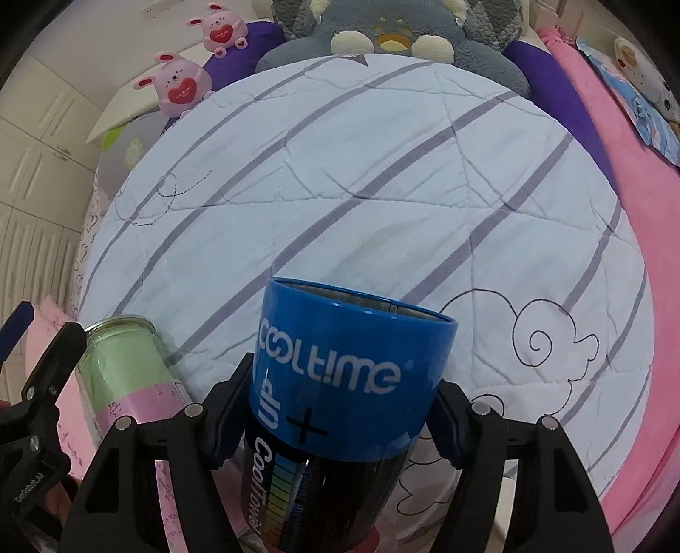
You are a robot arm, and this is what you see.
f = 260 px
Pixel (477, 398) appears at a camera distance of 0.114m.
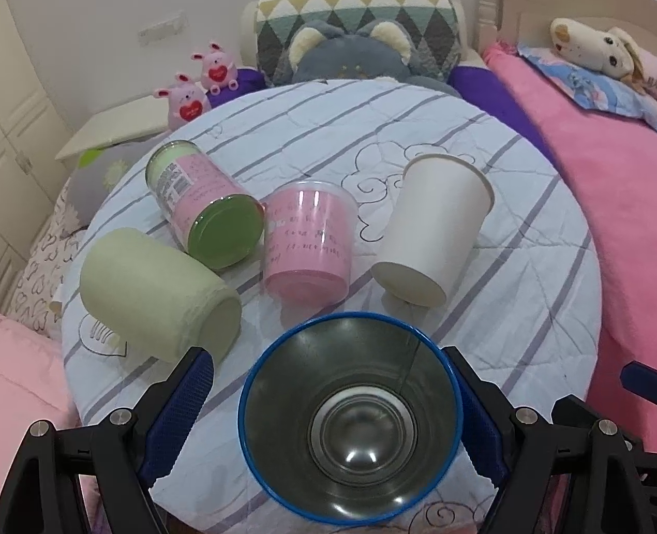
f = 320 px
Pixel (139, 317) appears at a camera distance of 0.166m.
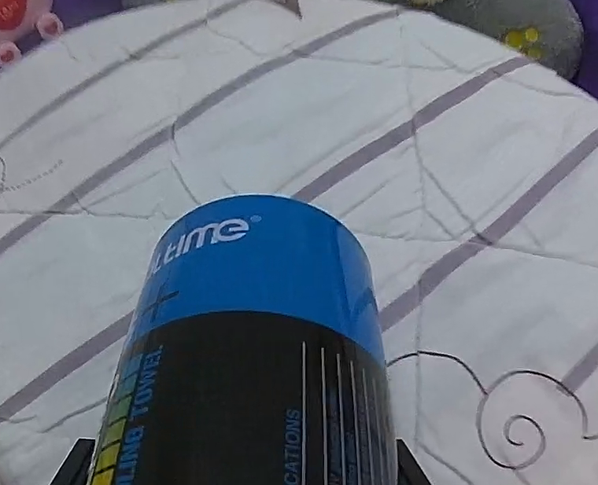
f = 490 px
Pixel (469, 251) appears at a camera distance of 0.190m.
